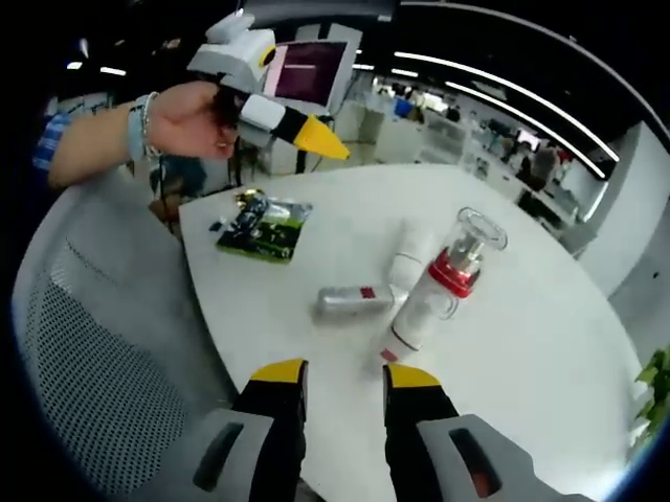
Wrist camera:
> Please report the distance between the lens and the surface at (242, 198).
Approximately 15.0 in.
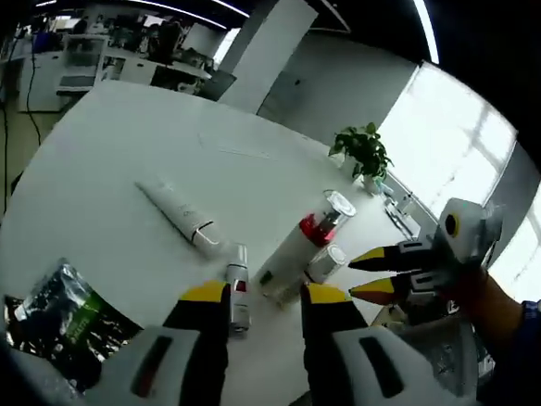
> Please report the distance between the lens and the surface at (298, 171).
Approximately 28.3 in.
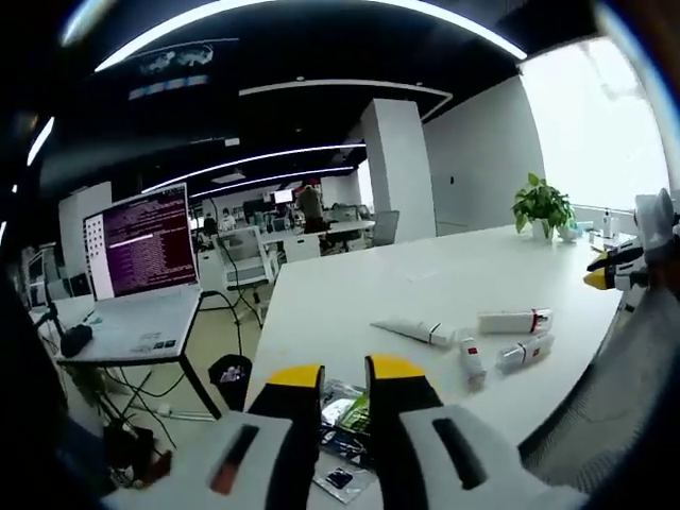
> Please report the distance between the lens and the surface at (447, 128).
Approximately 129.7 in.
